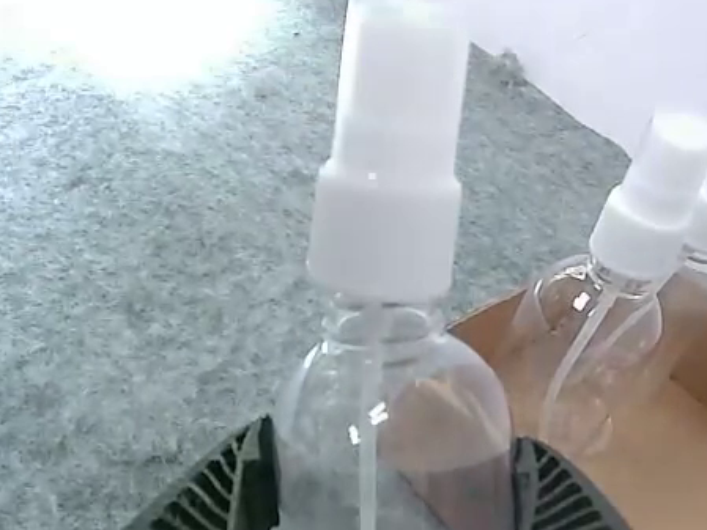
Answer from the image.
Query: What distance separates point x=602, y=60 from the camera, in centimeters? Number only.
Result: 47.7
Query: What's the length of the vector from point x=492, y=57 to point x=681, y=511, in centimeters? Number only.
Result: 37.6
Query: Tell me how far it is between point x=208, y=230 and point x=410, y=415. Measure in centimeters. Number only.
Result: 22.6
